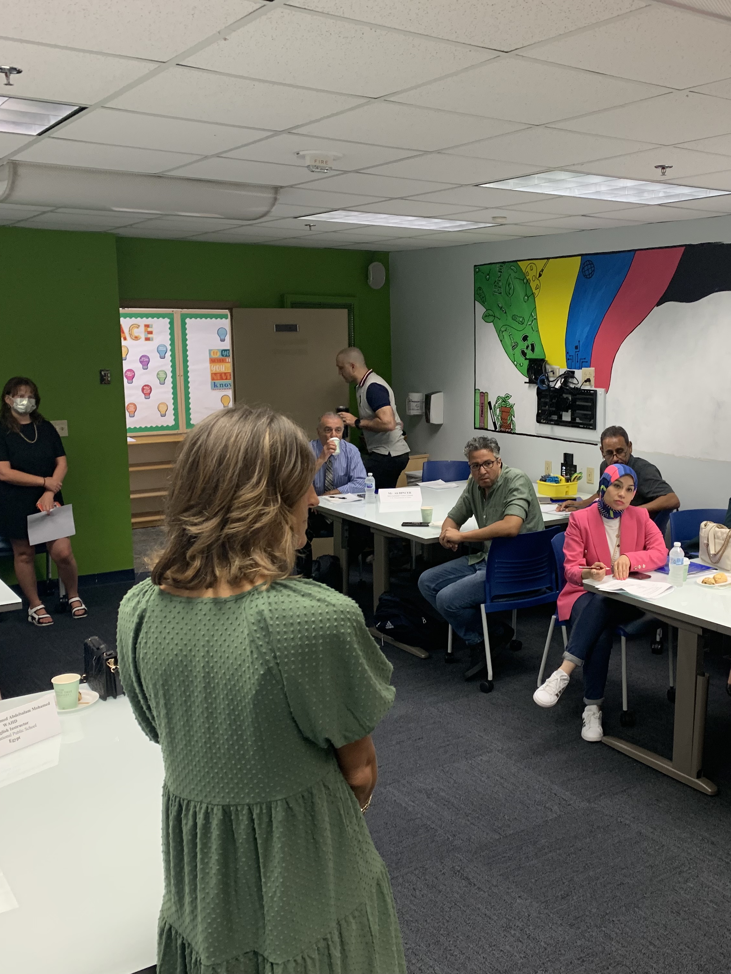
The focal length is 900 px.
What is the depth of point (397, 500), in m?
6.023
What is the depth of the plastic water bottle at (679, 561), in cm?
413.3
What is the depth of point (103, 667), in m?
2.598
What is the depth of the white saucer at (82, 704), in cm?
254.1
